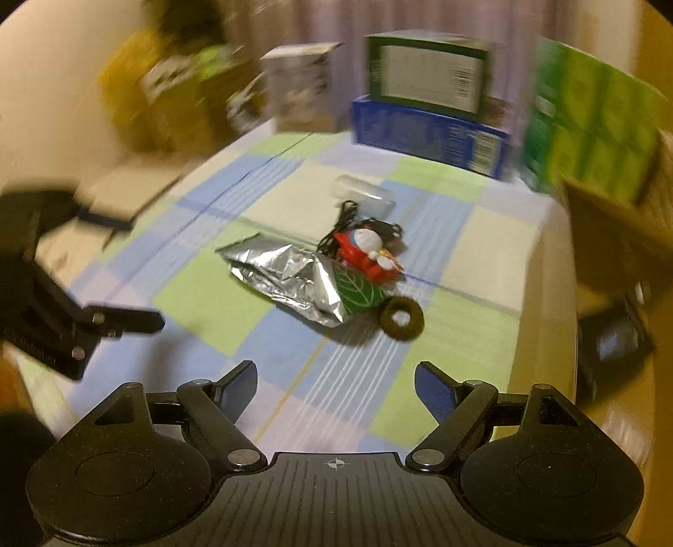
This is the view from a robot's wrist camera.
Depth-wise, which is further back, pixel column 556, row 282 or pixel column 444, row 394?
Pixel column 556, row 282

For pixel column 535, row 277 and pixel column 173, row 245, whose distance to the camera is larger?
Pixel column 173, row 245

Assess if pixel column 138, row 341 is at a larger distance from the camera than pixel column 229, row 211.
No

